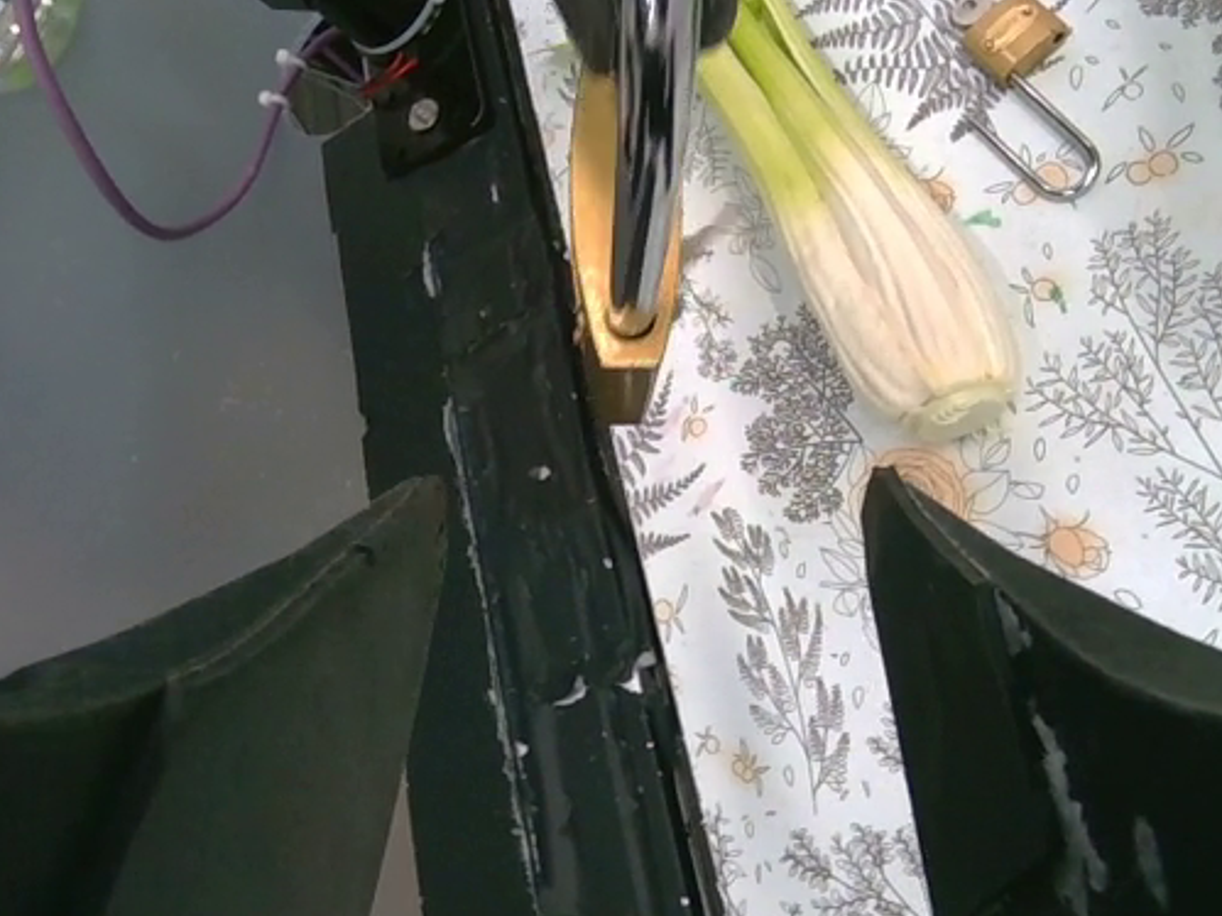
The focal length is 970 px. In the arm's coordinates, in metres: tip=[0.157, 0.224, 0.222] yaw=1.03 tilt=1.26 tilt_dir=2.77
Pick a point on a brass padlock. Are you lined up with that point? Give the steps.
Brass padlock: at (1019, 33)
Going straight down, the gripper lands at: (943, 620)
Gap right in the picture ≈ 0.052 m
Gap up in the picture ≈ 0.207 m
Picture right, in the arm's axes = (cos(yaw), sin(yaw)) = (cos(1.03), sin(1.03)) = (0.515, 0.857)
Picture up, in the arm's axes = (-sin(yaw), cos(yaw)) = (-0.857, 0.515)
Move = gap right * picture right + gap up * picture up = 0.052 * (0.515, 0.857) + 0.207 * (-0.857, 0.515) = (-0.151, 0.151) m
Goal = tip + move = (0.157, 0.224) + (-0.151, 0.151) = (0.006, 0.375) m
Length of the move = sqrt((-0.151)^2 + 0.151^2) = 0.214 m
Lined up (within 0.02 m)? 0.214 >= 0.02, so no
